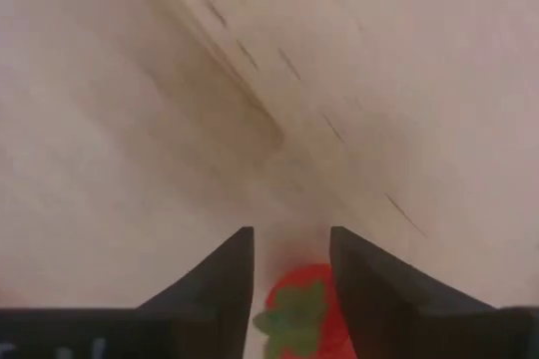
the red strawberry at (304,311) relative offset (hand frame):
4 millimeters right, 29 millimeters down and 4 millimeters back
